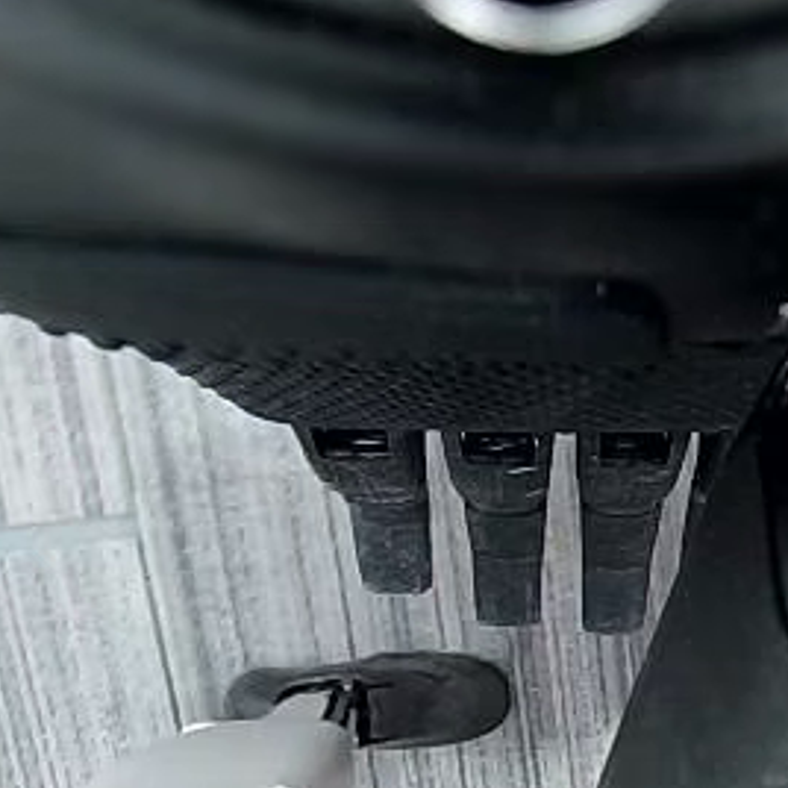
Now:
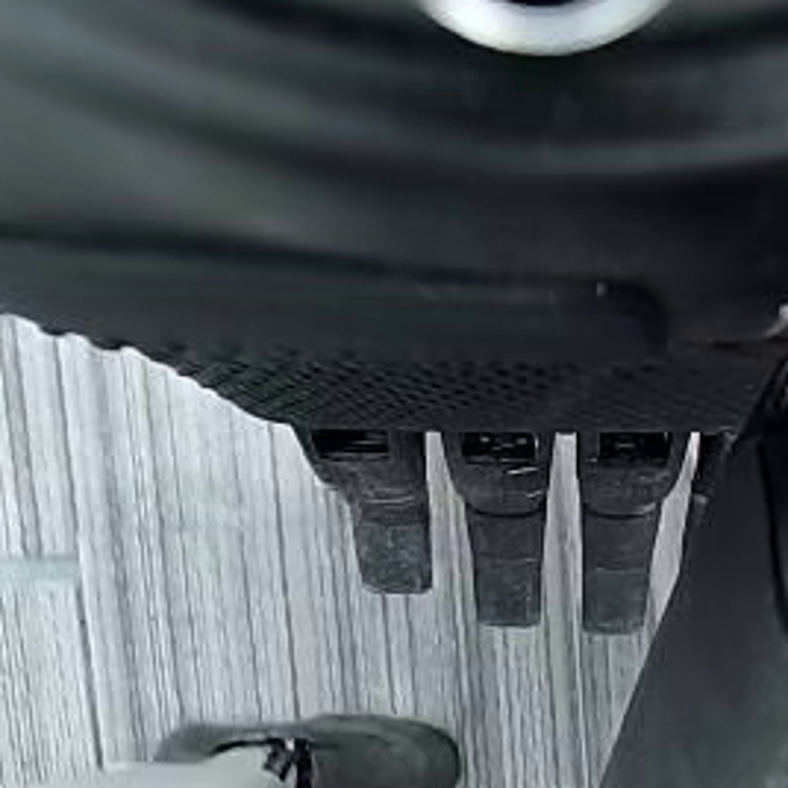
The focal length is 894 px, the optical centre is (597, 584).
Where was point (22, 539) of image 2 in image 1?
[83, 500]
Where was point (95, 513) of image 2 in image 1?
[149, 471]
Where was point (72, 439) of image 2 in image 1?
[118, 401]
